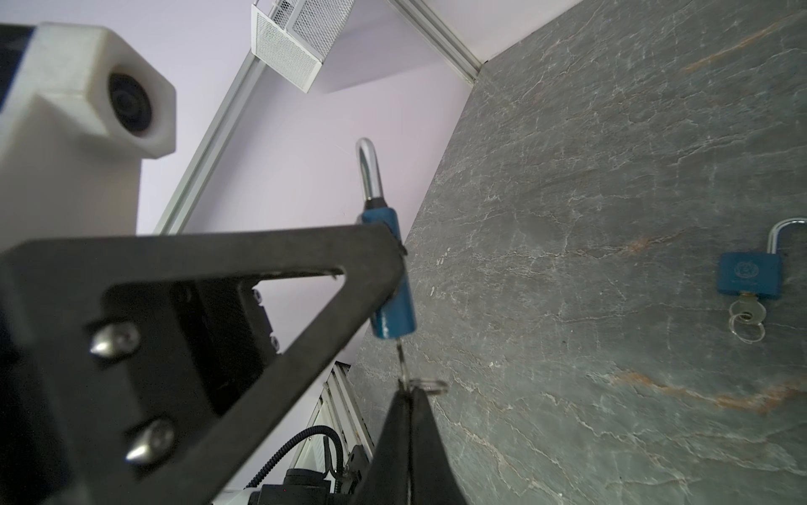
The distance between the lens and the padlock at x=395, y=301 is 8 centimetres.
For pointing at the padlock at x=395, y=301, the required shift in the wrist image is up.
